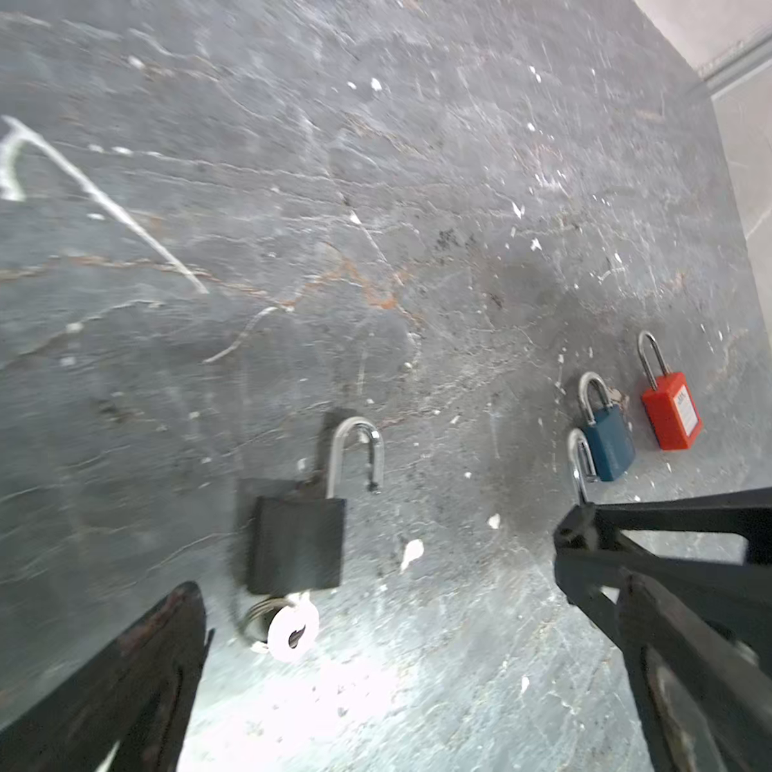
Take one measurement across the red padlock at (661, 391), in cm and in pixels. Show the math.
Physical size: about 4.0 cm
Edge pixels: (641, 399), (687, 381)
Size in pixels = sqrt((687 - 641)^2 + (399 - 381)^2) = 49 px
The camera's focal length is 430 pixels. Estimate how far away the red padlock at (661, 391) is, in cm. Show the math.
Distance from the camera = focal length * physical size / size in pixels = 430 * 4.0 / 49 = 35.1 cm
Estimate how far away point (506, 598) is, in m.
0.211
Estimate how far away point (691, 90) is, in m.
0.595
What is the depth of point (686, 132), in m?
0.540
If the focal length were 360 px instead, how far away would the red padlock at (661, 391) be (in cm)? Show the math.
Distance from the camera = focal length * physical size / size in pixels = 360 * 4.0 / 49 = 29.4 cm
